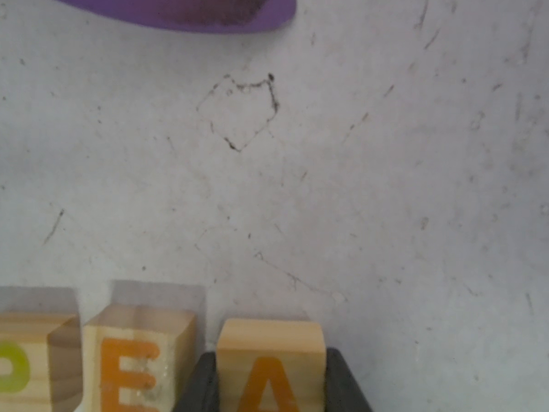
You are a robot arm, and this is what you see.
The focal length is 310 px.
[request] So is the spot at (269, 118) further from the camera than 0.061 meters, would you say?
[reply] yep
[request] Give me the range from the camera to the block at (268, 380). Report lengths in m.
[reply] 0.086 meters
[request] what is distance of the spot at (2, 5) to the camera
Report lengths in m.
[reply] 0.096 meters
[request] In this picture, how far from the camera is the spot at (153, 348), in m?
[reply] 0.091 meters
[request] Compute the depth of the spot at (281, 123) in camera coordinates. Report lengths in m.
[reply] 0.094 meters
[request] How far is the spot at (153, 403) from where the picture was taken, in m?
[reply] 0.093 meters
[request] what depth is the spot at (231, 85) at
Report lengths in m.
[reply] 0.094 meters
